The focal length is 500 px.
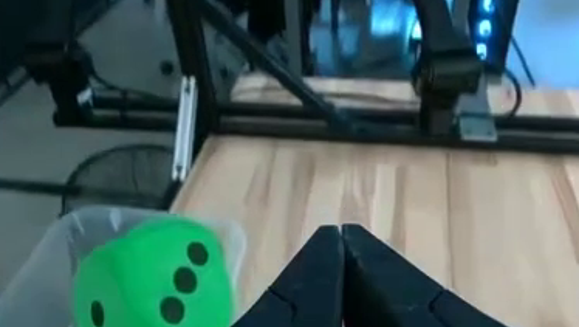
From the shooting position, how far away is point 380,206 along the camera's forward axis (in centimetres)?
66.9

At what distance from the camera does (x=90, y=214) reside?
1.613ft

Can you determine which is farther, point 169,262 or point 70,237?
point 70,237

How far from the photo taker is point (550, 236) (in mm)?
606

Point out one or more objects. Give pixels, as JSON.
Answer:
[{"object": "clear-walled bin", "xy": [17, 302]}]

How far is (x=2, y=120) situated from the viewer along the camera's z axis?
2430mm

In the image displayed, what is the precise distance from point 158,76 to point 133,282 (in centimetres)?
235.3

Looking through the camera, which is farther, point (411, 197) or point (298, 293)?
point (411, 197)

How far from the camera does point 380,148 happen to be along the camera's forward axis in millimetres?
767

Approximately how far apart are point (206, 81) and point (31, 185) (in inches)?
62.06

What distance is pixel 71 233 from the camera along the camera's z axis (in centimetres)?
48.7

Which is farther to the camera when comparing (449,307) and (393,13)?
(393,13)

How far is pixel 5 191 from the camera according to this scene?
201.2 cm

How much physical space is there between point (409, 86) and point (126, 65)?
6.826 ft

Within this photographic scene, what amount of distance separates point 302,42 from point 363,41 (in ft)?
2.634

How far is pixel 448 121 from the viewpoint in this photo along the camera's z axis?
74.2cm

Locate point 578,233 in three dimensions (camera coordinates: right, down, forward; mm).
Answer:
(354, 85, 607)

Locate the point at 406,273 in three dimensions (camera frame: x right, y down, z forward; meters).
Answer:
(0.019, 0.018, 0.080)
